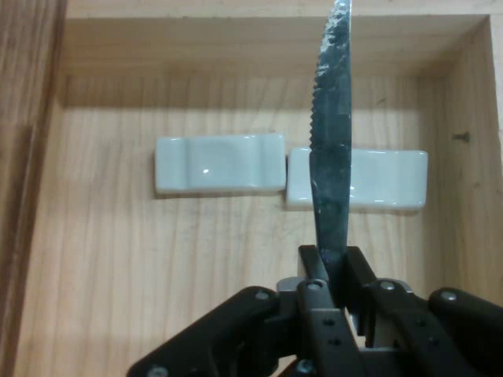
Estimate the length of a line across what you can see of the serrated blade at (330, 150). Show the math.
Physical span ≈ 1.4 cm
Endpoints: (312, 150), (350, 150)
Apparent span = 350 - 312 = 38 px
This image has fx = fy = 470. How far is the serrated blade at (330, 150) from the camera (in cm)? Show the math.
Distance from the camera = focal length * physical span / apparent span = 470 * 1.4 / 38 = 17.3 cm
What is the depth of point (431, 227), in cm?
37.7
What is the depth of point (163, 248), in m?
0.39
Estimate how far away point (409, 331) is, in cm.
10.7
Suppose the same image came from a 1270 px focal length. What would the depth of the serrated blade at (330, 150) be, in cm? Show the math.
Distance from the camera = focal length * physical span / apparent span = 1270 * 1.4 / 38 = 46.8 cm
